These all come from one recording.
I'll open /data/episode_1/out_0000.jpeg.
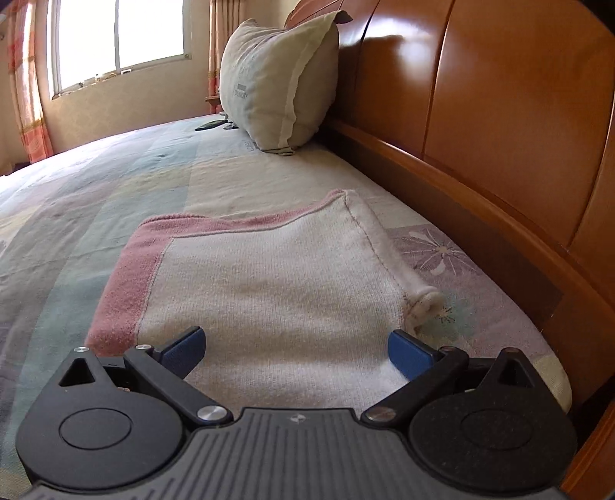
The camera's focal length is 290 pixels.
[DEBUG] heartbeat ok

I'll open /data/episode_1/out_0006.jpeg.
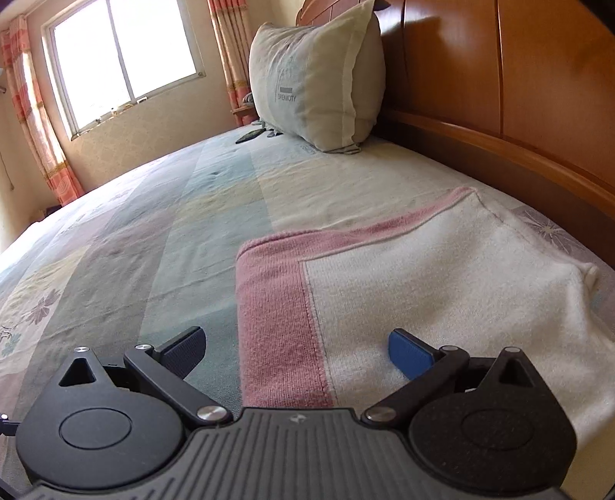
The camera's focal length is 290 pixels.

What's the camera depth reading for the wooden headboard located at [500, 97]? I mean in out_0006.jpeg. 281 mm
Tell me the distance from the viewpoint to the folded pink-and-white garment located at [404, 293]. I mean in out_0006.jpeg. 171 mm
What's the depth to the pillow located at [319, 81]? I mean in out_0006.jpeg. 515 mm
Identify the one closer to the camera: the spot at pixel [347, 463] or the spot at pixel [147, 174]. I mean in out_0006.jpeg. the spot at pixel [347, 463]
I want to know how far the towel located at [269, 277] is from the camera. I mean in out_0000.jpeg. 196 mm
